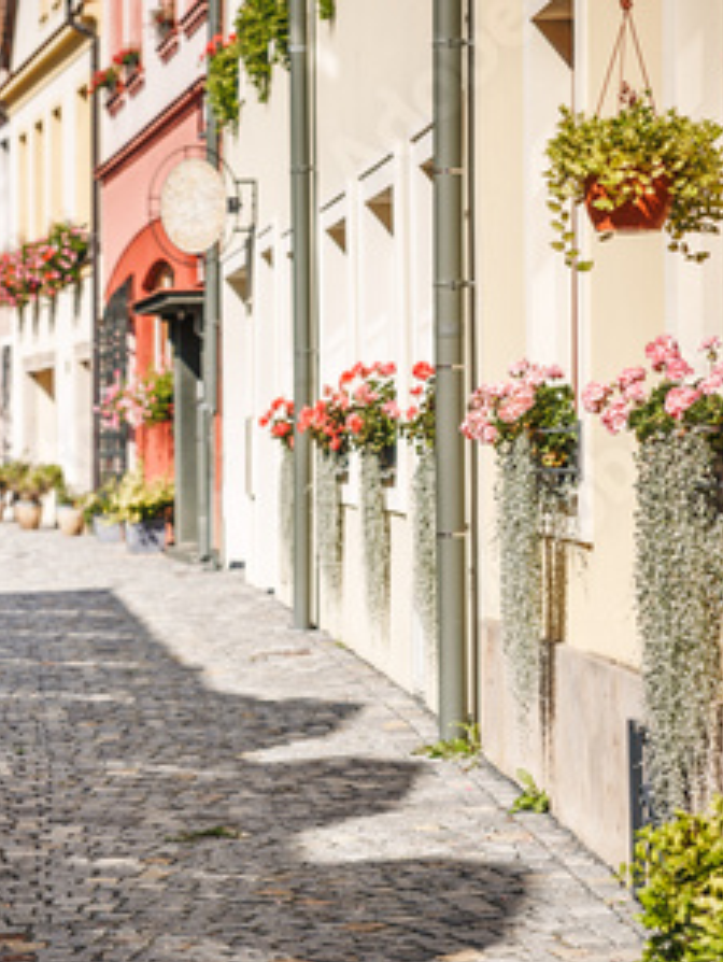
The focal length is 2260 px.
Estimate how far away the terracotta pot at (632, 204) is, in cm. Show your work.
Edge pixels: (582, 200), (671, 199)
Real size ≈ 24.3 cm
Size in the image = sqrt((671 - 582)^2 + (200 - 199)^2) = 89 px
Depth = focal length * real size / size in the image = 2260 * 24.3 / 89 = 617.1 cm
